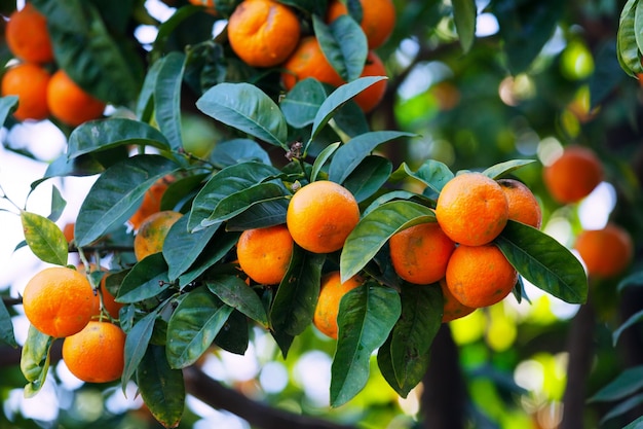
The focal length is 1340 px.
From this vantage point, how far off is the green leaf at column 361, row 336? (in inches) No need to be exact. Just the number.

44

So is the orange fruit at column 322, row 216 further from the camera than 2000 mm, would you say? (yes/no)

no

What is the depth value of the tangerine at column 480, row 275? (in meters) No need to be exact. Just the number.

1.10

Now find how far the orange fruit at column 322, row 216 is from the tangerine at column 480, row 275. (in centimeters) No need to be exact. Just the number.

14

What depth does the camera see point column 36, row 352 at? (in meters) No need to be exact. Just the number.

1.20

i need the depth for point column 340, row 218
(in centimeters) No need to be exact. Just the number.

111

